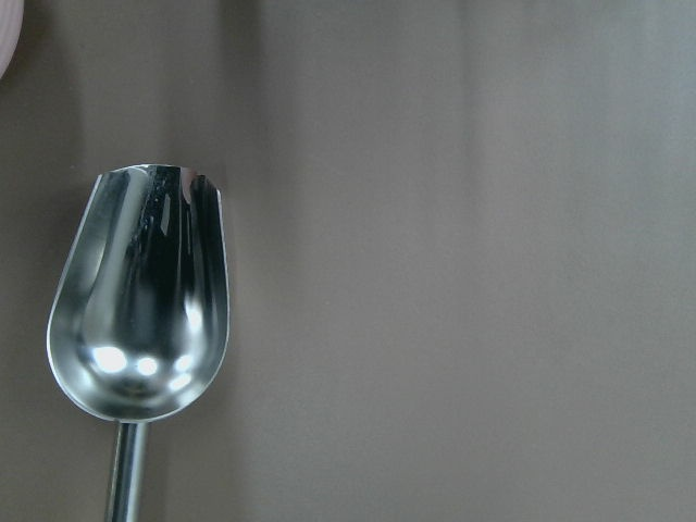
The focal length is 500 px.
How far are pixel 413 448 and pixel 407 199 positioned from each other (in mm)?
165

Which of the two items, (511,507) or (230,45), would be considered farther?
(511,507)

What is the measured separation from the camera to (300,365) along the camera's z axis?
1.062 feet

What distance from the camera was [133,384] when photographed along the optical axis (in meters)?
0.277

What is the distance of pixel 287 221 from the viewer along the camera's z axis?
0.315 meters

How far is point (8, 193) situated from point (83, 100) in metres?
0.072

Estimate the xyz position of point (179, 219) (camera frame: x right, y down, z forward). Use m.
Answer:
(-0.097, -0.023, 0.289)

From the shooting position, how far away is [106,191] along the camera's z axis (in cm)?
28.5

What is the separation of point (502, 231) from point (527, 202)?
0.080ft

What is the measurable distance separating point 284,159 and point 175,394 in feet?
0.498

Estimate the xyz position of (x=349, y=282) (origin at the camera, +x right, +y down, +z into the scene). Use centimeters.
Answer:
(0.0, 1.5, 32.2)

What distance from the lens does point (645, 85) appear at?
32.5 cm

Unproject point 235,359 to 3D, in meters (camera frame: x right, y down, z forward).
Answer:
(-0.072, 0.064, 0.320)

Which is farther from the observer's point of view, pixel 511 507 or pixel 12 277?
pixel 511 507

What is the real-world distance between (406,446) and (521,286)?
130 millimetres

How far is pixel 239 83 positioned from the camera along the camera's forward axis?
0.306 m

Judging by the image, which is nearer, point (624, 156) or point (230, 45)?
point (230, 45)

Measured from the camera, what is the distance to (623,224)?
0.332 meters

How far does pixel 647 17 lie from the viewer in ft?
1.056

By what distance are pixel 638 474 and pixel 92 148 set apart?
16.52 inches

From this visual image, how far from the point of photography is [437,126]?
0.317 m
